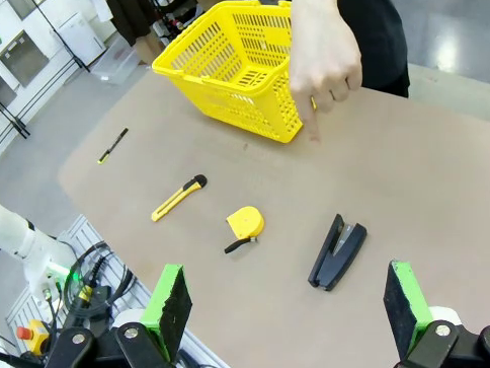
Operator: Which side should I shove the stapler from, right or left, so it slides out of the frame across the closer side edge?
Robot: left
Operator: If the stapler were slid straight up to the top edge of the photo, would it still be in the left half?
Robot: no
